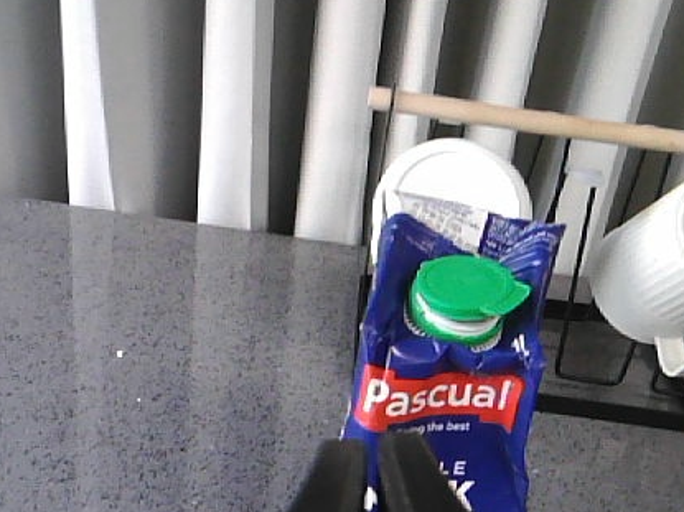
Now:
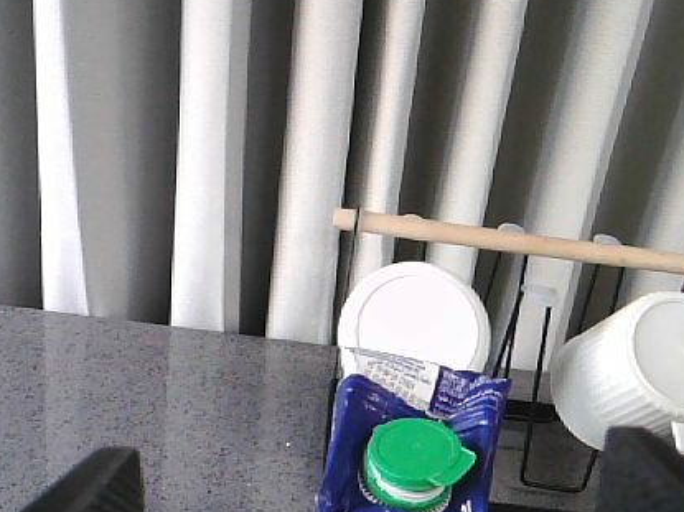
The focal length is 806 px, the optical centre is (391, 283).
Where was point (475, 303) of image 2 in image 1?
[515, 177]
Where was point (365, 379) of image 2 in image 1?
[410, 218]
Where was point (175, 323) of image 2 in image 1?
[202, 220]
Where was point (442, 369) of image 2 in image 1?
[490, 216]
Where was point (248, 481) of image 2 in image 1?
[278, 367]
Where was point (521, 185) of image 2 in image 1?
[562, 77]
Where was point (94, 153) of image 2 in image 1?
[119, 37]
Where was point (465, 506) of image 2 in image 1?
[517, 340]
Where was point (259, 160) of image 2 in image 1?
[289, 48]
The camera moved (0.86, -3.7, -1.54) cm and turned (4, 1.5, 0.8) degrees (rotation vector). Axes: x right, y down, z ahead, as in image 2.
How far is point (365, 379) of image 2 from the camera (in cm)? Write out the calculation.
In image 1: (410, 218)
Lens distortion: small
Without the rotation = (410, 218) rotated by (-4, -1.5, -0.8) degrees = (388, 274)
Parallax in y = 274 - 379 = -105 px
Pixels from centre = 274 - 283 = -9 px
Depth = (focal length × move down - pixels from centre × move ahead) / parallax = (806 × (-3.7) - (-9) × (-1.54)) / (-105) = (-2982.2 - 13.86) / (-105) = -2996.06 / (-105) = 28.5 cm
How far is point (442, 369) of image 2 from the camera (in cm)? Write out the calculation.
In image 1: (490, 216)
Lens distortion: small
Without the rotation = (490, 216) rotated by (-4, -1.5, -0.8) degrees = (468, 271)
Parallax in y = 271 - 369 = -98 px
Pixels from centre = 271 - 283 = -12 px
Depth = (focal length × move down - pixels from centre × move ahead) / parallax = (806 × (-3.7) - (-12) × (-1.54)) / (-98) = (-2982.2 - 18.48) / (-98) = -3000.68 / (-98) = 30.6 cm
